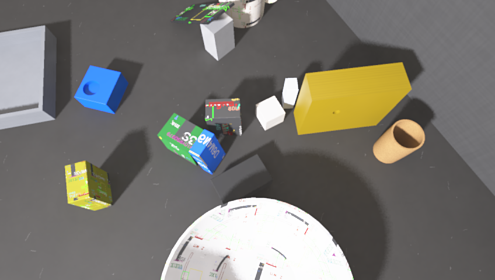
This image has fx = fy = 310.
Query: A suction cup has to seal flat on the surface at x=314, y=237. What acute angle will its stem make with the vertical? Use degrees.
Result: 64°
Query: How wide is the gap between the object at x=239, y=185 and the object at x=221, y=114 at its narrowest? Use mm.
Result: 55 millimeters
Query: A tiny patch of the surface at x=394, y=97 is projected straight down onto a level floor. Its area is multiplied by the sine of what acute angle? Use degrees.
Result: 0°
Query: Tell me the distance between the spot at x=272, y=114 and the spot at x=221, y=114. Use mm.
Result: 98 millimeters
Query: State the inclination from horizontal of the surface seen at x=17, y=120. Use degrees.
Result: 90°
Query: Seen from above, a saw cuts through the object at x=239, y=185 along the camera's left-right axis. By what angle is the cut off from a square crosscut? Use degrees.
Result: 61°
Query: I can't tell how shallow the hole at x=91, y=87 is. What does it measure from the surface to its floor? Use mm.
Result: 8 millimeters
